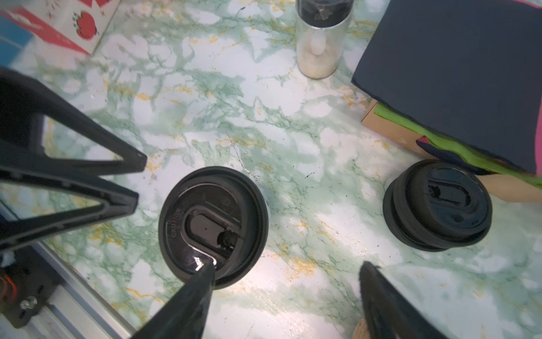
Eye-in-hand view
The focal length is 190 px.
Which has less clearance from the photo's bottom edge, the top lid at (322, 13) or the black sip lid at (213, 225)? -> The black sip lid.
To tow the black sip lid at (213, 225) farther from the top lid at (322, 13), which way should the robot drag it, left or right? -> Left.
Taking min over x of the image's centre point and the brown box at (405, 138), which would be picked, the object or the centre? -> The centre.
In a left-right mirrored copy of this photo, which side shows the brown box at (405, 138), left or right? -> Left.
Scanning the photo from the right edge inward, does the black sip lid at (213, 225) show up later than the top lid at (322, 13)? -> Yes.
